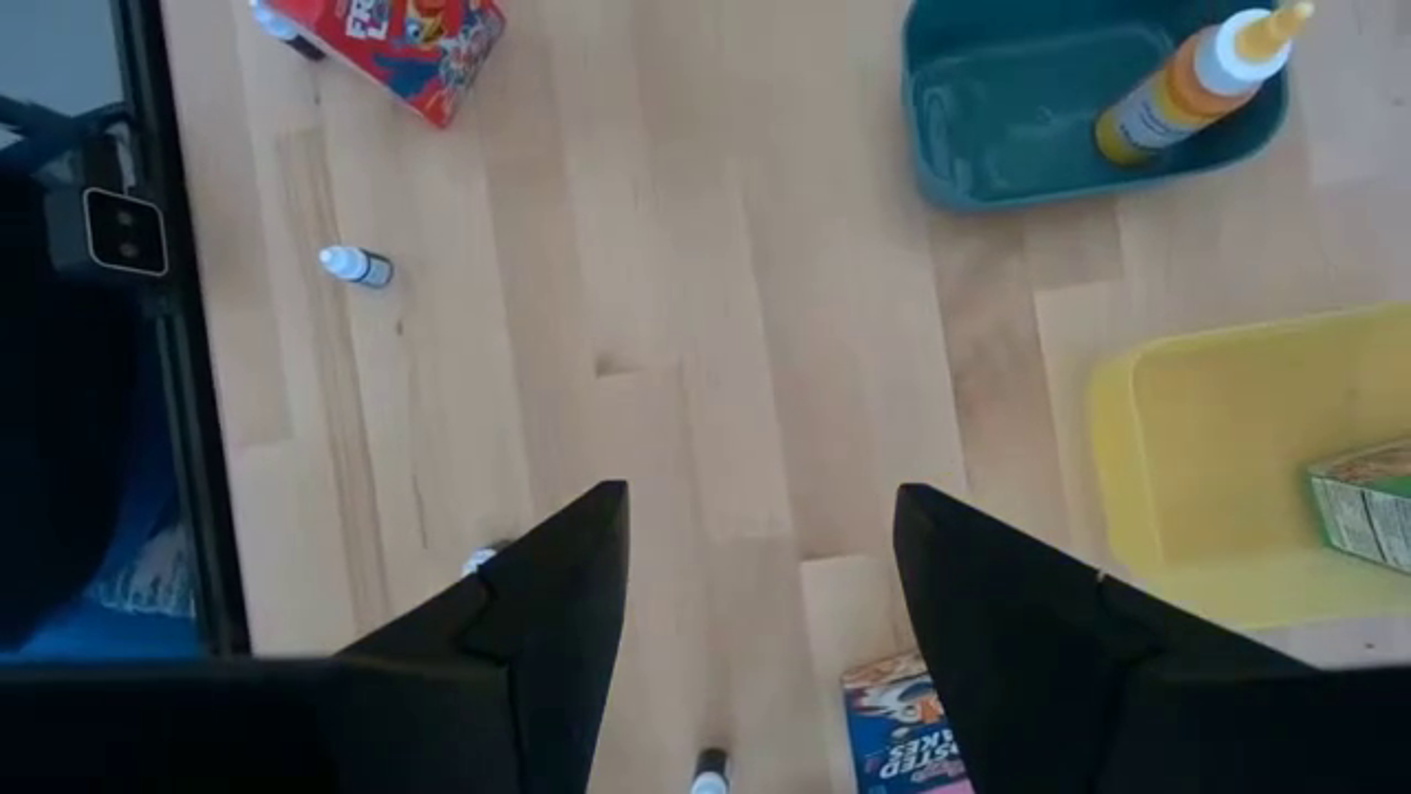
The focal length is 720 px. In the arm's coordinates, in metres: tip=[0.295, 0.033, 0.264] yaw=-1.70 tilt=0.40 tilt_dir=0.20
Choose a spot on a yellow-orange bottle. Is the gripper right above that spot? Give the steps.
Yellow-orange bottle: pixel (1231, 56)
Where the gripper would land: (793, 439)
Offset right in the image ≈ 0.165 m
Offset up in the image ≈ 0.151 m
Image right, in the arm's axes = (cos(yaw), sin(yaw)) = (cos(-1.70), sin(-1.70)) = (-0.129, -0.992)
Image up, in the arm's axes = (-sin(yaw), cos(yaw)) = (0.992, -0.129)
Move = offset right × image right + offset up × image up = 0.165 × (-0.129, -0.992) + 0.151 × (0.992, -0.129) = (0.129, -0.183) m
Target = tip + move = (0.295, 0.033) + (0.129, -0.183) = (0.424, -0.150) m
Distance to move = √(0.129² + (-0.183)²) = 0.224 m
Lined up (within 0.02 m)? 0.224 ≥ 0.02, so no
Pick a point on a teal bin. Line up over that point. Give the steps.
Teal bin: pixel (1021, 65)
Where the gripper would land: (793, 439)
Offset right in the image ≈ 0.117 m
Offset up in the image ≈ 0.195 m
Image right, in the arm's axes = (cos(yaw), sin(yaw)) = (cos(-1.70), sin(-1.70)) = (-0.129, -0.992)
Image up, in the arm's axes = (-sin(yaw), cos(yaw)) = (0.992, -0.129)
Move = offset right × image right + offset up × image up = 0.117 × (-0.129, -0.992) + 0.195 × (0.992, -0.129) = (0.178, -0.141) m
Target = tip + move = (0.295, 0.033) + (0.178, -0.141) = (0.473, -0.108) m
Distance to move = √(0.178² + (-0.141)²) = 0.227 m
Lined up to begin with (within 0.02 m)? 0.227 ≥ 0.02, so no
